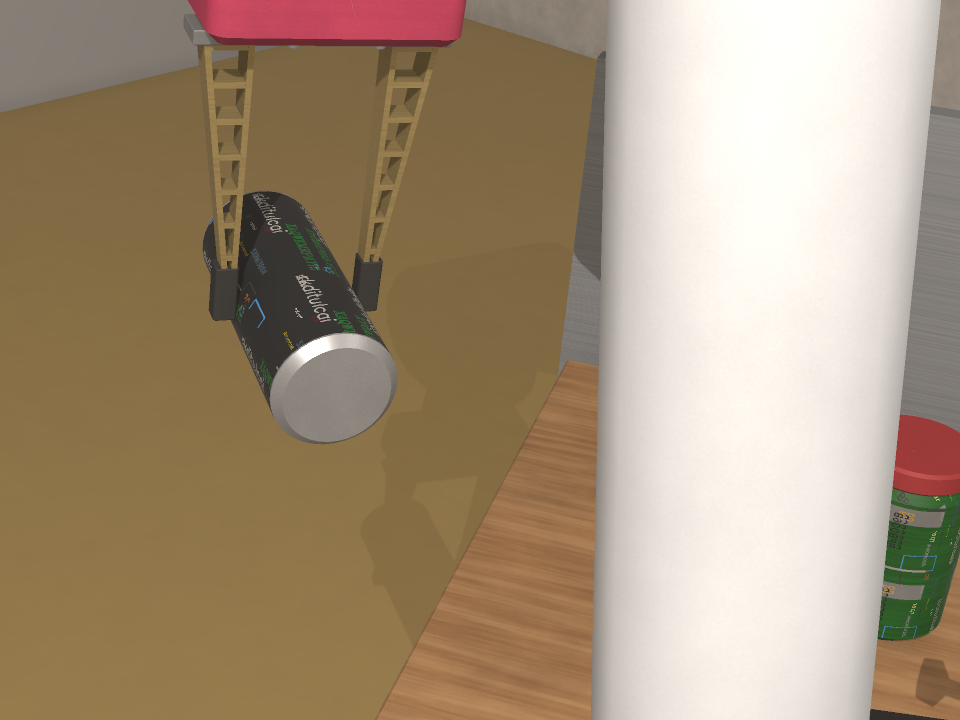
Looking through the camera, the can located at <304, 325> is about 591 mm away.
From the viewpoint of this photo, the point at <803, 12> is 335 mm away.
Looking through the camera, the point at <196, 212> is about 3096 mm away.
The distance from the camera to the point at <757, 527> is 380 mm.
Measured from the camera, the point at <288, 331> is 593 mm away.
